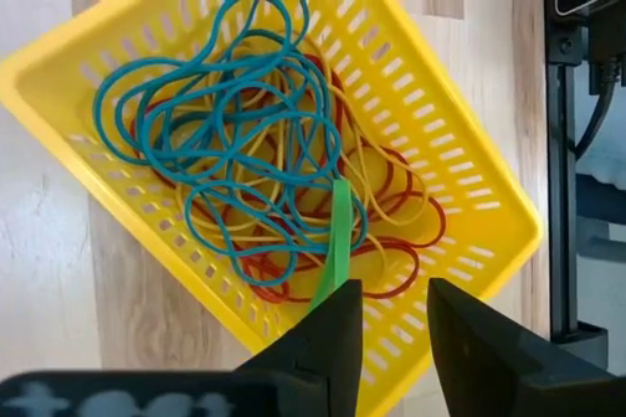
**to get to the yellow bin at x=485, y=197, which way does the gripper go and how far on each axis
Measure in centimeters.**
4.1 cm right / 1.0 cm up / 6.6 cm forward.

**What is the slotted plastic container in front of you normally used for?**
Holding and storing small items.

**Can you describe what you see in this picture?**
My black gripper is over a yellow slotted plastic basket on a wood-patterned surface, with a tangle of teal, red and yellow rubber bands and a flat green strip inside it.

